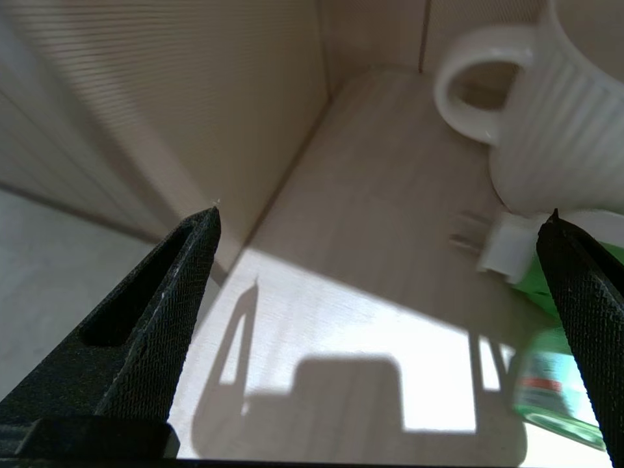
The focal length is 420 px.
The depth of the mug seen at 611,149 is 0.140 m.
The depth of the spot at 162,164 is 0.154 m.
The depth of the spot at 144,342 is 0.081 m.
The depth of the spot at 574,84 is 0.134 m.
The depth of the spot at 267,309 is 0.206 m.
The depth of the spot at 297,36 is 0.208 m.
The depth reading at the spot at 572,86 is 0.135 m.
